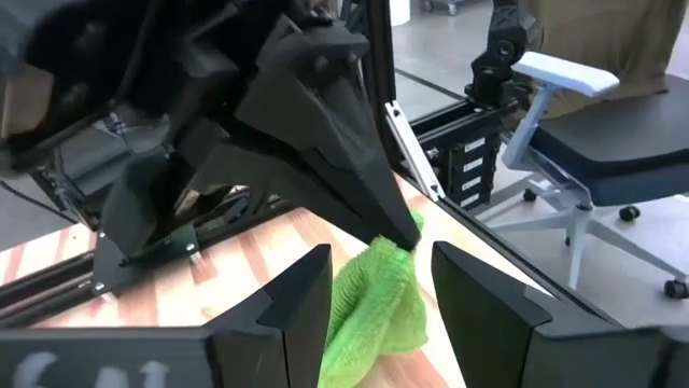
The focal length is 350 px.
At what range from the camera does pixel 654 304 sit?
3.860 ft

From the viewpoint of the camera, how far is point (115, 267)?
424 mm

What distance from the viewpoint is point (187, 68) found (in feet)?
0.340

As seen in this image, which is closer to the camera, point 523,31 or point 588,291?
point 523,31

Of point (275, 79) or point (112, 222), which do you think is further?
point (112, 222)

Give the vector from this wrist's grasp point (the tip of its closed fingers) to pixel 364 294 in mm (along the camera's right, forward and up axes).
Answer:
(-4, 21, -17)

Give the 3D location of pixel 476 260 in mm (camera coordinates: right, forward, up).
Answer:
(33, 90, -16)

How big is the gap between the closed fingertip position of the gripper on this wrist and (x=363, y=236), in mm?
21

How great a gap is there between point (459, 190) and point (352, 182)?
57.1cm

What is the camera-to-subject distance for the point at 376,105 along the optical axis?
1.596 feet

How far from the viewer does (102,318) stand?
1.305 ft

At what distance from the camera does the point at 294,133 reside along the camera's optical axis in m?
0.114

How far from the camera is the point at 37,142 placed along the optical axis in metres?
0.097

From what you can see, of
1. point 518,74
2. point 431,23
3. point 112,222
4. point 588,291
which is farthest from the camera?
point 431,23

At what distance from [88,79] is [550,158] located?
113.5 centimetres

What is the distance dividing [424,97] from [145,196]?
2.767 m

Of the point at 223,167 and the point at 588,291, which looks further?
the point at 588,291

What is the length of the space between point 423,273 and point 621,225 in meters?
1.511

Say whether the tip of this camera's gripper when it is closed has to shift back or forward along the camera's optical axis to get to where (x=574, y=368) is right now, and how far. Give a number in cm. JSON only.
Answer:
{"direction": "back", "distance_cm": 6.2}

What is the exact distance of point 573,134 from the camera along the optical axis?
96.6 centimetres

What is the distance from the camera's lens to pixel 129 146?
1.212ft

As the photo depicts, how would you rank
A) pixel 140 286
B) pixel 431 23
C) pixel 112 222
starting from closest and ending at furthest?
pixel 112 222
pixel 140 286
pixel 431 23

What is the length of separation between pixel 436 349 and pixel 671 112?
3.762ft

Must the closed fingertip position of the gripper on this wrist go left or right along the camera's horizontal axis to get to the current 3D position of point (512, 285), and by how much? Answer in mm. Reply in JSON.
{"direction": "right", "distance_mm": 25}

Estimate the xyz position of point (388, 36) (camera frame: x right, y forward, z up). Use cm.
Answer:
(5.1, 43.6, 20.2)

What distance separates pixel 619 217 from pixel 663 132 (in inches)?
27.59

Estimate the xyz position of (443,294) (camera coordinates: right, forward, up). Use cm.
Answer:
(2.6, 9.4, -2.6)
